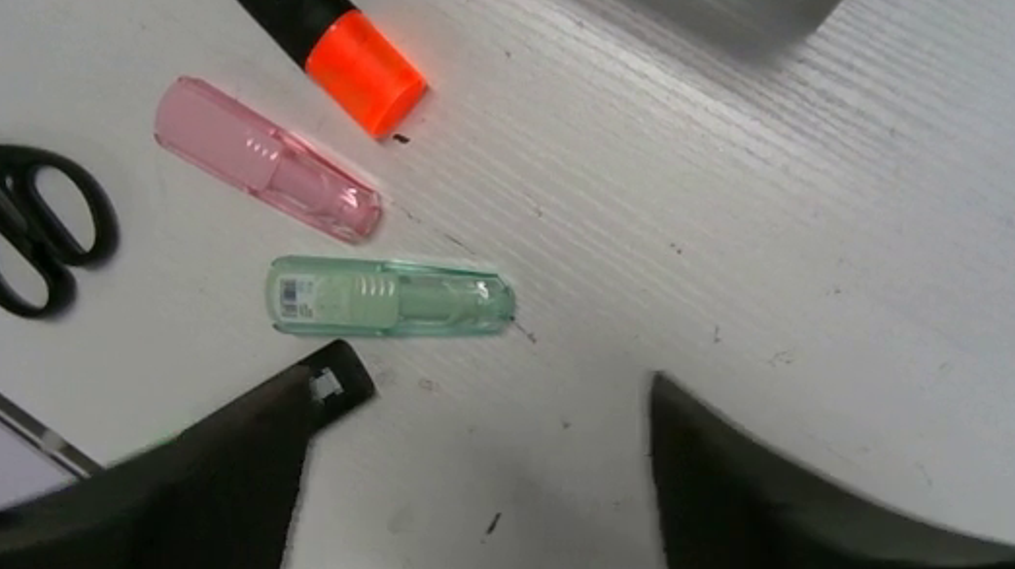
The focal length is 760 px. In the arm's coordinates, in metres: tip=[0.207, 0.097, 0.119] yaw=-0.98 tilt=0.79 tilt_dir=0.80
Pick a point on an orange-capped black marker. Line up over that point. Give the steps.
Orange-capped black marker: at (331, 41)
Where the gripper would land: (559, 312)
Error right in the picture ≈ -0.072 m
Error up in the picture ≈ 0.087 m
Picture right, in the arm's axes = (cos(yaw), sin(yaw)) = (cos(-0.98), sin(-0.98)) = (0.557, -0.830)
Picture up, in the arm's axes = (-sin(yaw), cos(yaw)) = (0.830, 0.557)
Move = error right × picture right + error up × picture up = -0.072 × (0.557, -0.830) + 0.087 × (0.830, 0.557) = (0.032, 0.108) m
Goal = tip + move = (0.207, 0.097) + (0.032, 0.108) = (0.239, 0.205) m
Length of the move = √(0.032² + 0.108²) = 0.113 m
Lined up before moving (within 0.02 m)? 0.113 ≥ 0.02, so no
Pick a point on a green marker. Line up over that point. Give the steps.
Green marker: at (331, 298)
Where the gripper would land: (559, 312)
Error right in the picture ≈ -0.076 m
Error up in the picture ≈ 0.004 m
Picture right, in the arm's axes = (cos(yaw), sin(yaw)) = (cos(-0.98), sin(-0.98)) = (0.557, -0.830)
Picture up, in the arm's axes = (-sin(yaw), cos(yaw)) = (0.830, 0.557)
Move = error right × picture right + error up × picture up = -0.076 × (0.557, -0.830) + 0.004 × (0.830, 0.557) = (-0.039, 0.065) m
Goal = tip + move = (0.207, 0.097) + (-0.039, 0.065) = (0.168, 0.162) m
Length of the move = √((-0.039)² + 0.065²) = 0.076 m
Lined up before moving (within 0.02 m)? 0.076 ≥ 0.02, so no
